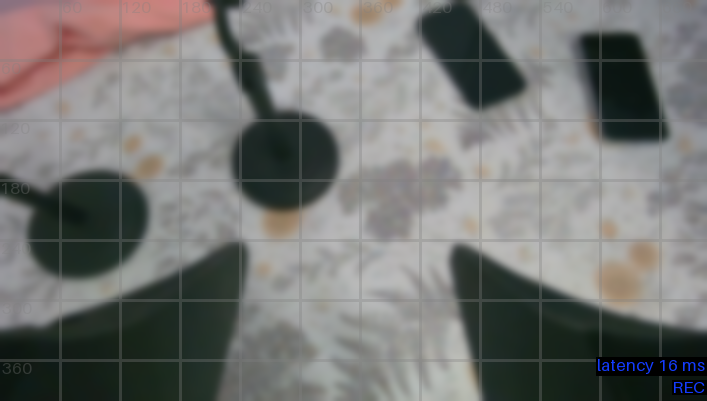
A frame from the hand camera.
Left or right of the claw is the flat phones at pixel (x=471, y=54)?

Right

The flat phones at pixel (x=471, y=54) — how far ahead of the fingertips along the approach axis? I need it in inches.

About 12.7 inches

